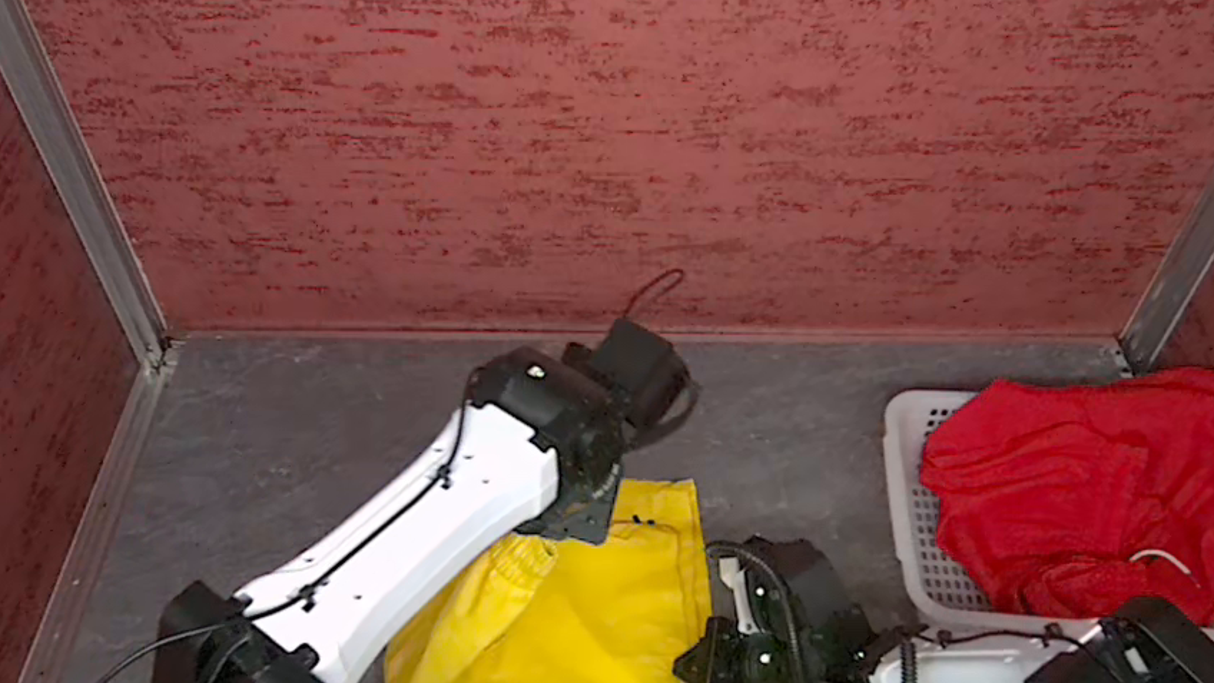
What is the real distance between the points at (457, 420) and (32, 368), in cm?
66.0
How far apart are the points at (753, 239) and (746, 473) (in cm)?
26.1
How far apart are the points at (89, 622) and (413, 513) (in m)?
0.642
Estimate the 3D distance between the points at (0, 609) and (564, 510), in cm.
61.8
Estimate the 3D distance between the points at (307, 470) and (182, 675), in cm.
63.9
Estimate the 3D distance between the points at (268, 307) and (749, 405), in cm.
58.4
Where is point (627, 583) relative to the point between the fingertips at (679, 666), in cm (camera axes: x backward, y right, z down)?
-4.4, -4.7, -7.1
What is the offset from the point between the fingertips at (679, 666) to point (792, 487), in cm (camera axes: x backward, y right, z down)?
-14.9, 13.3, -15.9
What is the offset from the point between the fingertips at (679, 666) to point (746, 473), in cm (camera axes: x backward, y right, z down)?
-17.0, 8.6, -17.4
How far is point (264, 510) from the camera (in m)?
1.078
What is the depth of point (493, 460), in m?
0.563
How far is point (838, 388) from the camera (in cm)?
120.2
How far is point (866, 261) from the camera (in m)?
1.185
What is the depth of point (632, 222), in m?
1.133
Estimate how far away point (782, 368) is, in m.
1.223
